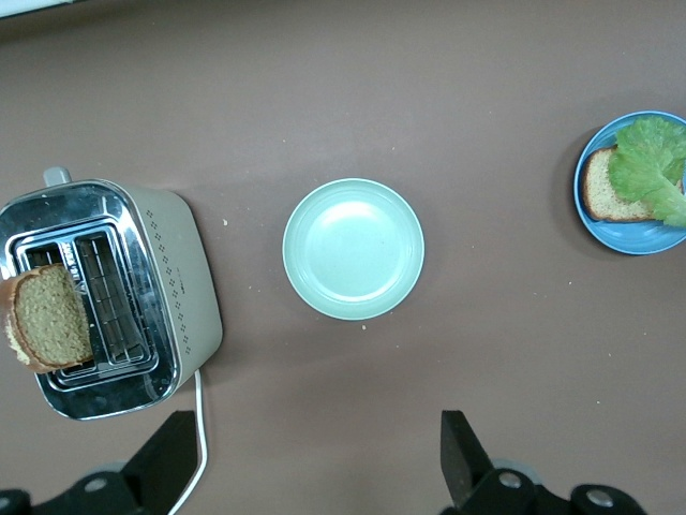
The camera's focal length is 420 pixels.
left or right for the toaster at pixel x=127, y=241
left
Say whether the slice at pixel x=44, y=313 is left of the gripper. Answer yes or no.
yes
For the hand to aim right at the toaster at pixel x=127, y=241, up or down according to its camera?
up
How far does the hand need to go straight ahead to be even with the slice at pixel x=44, y=313? I need it in inches.
9.6 inches
How much farther forward along the gripper's axis is the toaster at pixel x=127, y=241 than the fingertips? I need it in inches.
10.4 inches
